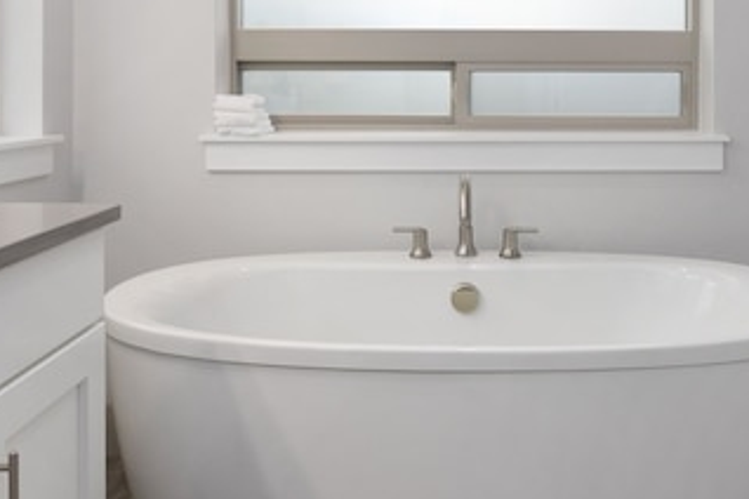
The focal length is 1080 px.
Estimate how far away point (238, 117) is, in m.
3.08
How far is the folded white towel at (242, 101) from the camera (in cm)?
309.2
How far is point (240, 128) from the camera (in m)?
3.09
